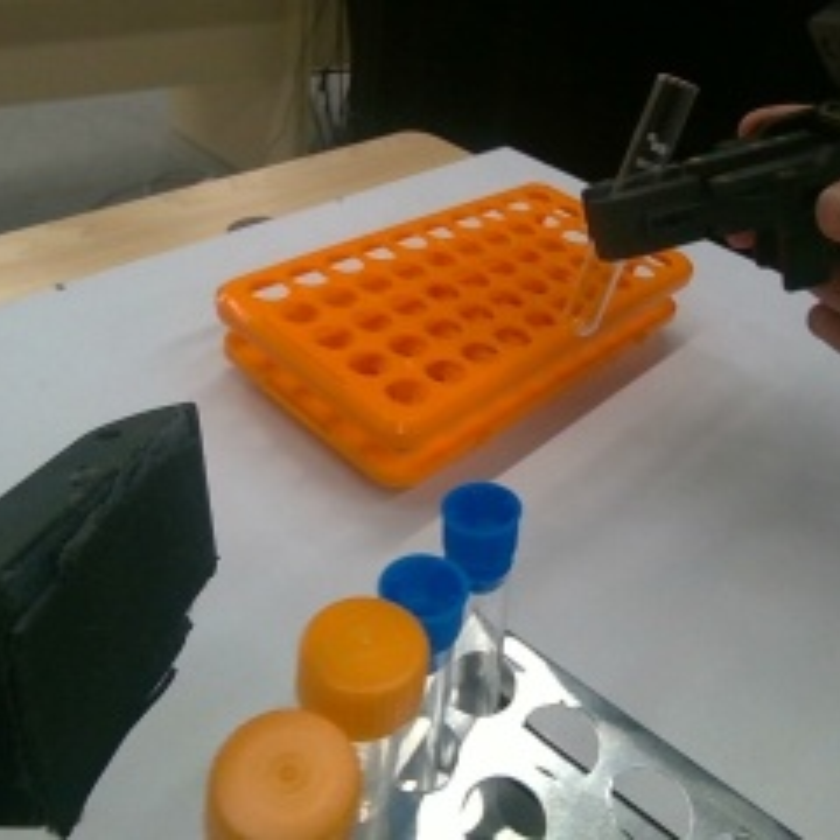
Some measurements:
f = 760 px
> Figure out the length of the blue cap at (481, 505). Measure in inches.
Best guess, 0.9 in.
> Before I do anything, I need to know how wide the blue cap at (481, 505) is. Measure in inches.
0.5 in wide.
> Farther one, the orange-capped graduated tube at (285, 768) or the blue cap at (481, 505)?
The blue cap.
